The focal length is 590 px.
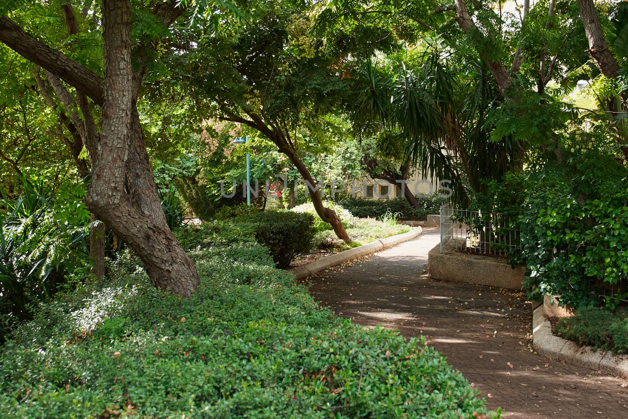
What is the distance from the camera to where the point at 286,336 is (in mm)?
3962

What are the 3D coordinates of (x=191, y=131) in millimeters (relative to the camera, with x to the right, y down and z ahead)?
(-2763, -1762, 13500)

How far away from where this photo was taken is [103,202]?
557 centimetres

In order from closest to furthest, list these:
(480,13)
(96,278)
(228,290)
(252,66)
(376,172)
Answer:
1. (228,290)
2. (96,278)
3. (480,13)
4. (252,66)
5. (376,172)

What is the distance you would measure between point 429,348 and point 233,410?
1376mm

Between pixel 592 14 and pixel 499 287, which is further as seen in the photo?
pixel 499 287

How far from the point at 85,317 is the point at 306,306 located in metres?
1.88

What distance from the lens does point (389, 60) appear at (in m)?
19.4

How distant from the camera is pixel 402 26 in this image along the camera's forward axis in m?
11.1

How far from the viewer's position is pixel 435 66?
38.4 feet

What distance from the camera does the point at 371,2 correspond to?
11.8 m

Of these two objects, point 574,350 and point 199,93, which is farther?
point 199,93

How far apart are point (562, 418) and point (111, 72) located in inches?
202

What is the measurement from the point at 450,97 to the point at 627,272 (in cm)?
596

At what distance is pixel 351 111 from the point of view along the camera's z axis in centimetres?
1270

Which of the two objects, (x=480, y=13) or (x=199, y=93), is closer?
(x=480, y=13)

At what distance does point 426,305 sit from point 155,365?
6783mm

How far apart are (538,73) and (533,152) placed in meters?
1.62

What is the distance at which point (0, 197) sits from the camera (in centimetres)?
1260

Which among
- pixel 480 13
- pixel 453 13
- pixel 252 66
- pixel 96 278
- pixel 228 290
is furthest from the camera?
pixel 252 66

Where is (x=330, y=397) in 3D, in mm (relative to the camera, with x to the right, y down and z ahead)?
(86, 969, 3104)

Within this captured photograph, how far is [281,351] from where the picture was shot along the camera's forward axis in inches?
143

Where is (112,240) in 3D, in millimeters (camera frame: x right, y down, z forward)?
(-3191, 483, 9574)
